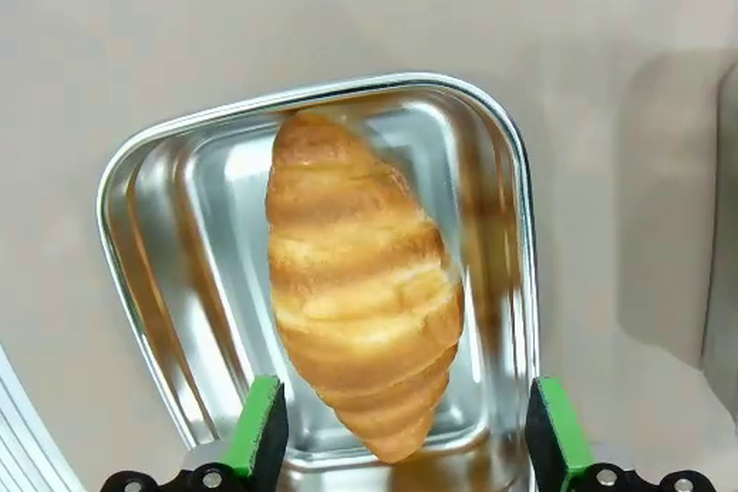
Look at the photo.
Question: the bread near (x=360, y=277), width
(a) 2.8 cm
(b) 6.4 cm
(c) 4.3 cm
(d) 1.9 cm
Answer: b

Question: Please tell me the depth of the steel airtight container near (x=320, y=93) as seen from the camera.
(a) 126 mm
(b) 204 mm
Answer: a

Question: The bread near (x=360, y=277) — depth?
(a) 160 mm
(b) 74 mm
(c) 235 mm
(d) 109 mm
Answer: a

